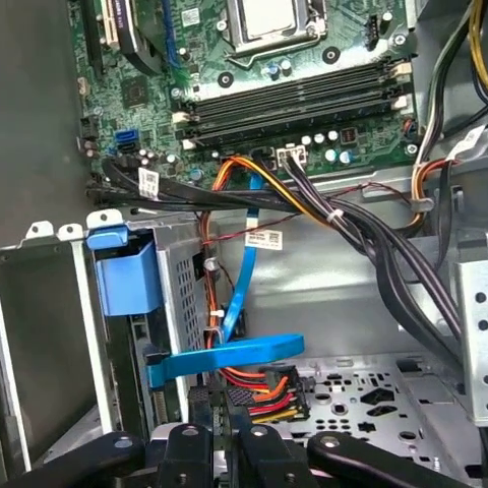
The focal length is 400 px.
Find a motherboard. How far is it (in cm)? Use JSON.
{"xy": [188, 83], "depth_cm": 30.6}
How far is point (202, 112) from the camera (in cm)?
29.9
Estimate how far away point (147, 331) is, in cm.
18.7
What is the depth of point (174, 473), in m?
0.090
